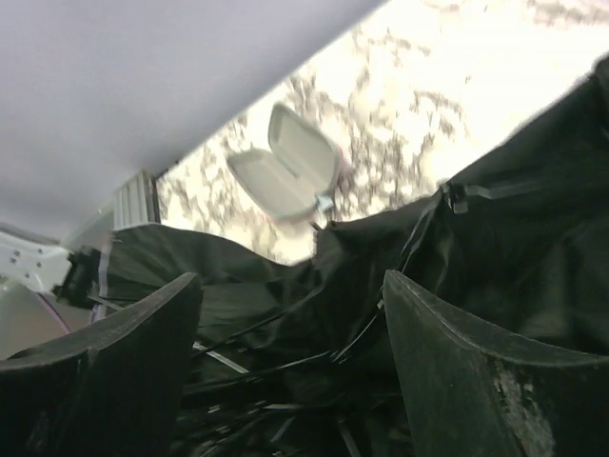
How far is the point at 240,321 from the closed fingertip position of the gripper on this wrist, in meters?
0.111

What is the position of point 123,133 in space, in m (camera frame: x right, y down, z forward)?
(-0.362, -0.190, 0.731)

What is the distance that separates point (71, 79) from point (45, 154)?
17.4 centimetres

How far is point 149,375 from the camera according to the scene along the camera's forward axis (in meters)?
0.099

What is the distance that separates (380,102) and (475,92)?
13.3 cm

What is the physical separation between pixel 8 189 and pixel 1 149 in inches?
3.89

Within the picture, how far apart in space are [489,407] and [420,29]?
63.7 cm

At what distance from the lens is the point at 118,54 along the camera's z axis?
61.7 cm

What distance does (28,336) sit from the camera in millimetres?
775

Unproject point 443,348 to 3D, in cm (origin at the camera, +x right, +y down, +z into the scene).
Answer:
(3.1, 2.7, 8.4)

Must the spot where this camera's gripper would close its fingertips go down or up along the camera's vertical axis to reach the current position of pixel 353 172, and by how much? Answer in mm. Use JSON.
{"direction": "up", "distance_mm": 101}

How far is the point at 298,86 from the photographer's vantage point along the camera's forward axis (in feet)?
2.192

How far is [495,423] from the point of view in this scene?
0.063 metres

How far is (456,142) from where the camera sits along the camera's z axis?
18.41 inches

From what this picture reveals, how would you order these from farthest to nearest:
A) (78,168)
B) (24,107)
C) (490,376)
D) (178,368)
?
(78,168), (24,107), (178,368), (490,376)

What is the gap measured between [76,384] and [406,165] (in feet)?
1.543

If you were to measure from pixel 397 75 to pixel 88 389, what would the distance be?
586mm

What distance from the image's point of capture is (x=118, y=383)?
83mm

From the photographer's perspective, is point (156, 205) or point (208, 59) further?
point (156, 205)

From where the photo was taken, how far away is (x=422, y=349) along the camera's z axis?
10.0 cm

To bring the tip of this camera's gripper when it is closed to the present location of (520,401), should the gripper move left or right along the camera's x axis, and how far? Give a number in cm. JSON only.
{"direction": "right", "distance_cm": 3.8}

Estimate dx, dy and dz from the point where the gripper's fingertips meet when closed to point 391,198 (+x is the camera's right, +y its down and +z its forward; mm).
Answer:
(114, -61, 331)

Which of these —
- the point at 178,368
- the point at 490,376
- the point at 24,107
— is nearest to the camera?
the point at 490,376

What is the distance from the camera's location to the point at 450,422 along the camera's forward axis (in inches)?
3.20

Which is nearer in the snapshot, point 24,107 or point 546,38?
point 546,38

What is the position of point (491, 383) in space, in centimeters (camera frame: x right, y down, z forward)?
(3.1, 2.6, 6.3)
